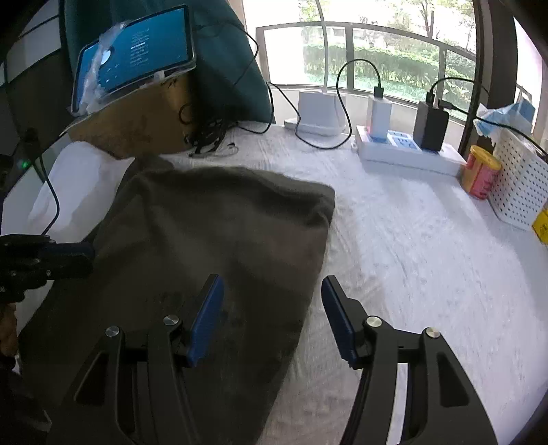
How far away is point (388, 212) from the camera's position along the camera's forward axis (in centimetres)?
17.7

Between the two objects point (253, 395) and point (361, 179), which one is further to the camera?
point (361, 179)

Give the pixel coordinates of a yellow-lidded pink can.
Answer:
(480, 175)

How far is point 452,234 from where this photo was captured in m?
0.147

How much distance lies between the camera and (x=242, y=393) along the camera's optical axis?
8.5 cm

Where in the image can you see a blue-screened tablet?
(137, 62)

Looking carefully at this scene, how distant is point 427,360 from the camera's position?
0.047 meters

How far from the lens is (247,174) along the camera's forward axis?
0.205 meters

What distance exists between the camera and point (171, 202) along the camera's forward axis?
0.202 metres

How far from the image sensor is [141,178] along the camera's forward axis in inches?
7.98

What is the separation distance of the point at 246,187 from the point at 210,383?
0.540 feet

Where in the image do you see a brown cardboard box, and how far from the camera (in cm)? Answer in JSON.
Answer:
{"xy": [137, 127], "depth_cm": 25.4}

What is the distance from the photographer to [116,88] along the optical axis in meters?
0.211

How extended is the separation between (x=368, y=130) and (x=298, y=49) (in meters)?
1.616

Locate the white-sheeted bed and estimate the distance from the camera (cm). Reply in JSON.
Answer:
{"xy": [428, 257], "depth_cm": 13.8}

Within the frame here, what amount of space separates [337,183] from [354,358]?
0.183 m

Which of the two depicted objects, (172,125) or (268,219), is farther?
(172,125)

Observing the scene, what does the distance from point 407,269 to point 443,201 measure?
117mm

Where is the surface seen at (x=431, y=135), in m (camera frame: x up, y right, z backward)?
(0.116, 0.203, -0.192)

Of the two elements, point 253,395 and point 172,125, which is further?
point 172,125

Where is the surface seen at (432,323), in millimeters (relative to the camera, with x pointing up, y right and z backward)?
(-67, 111, -102)

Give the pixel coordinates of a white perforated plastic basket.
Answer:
(521, 188)
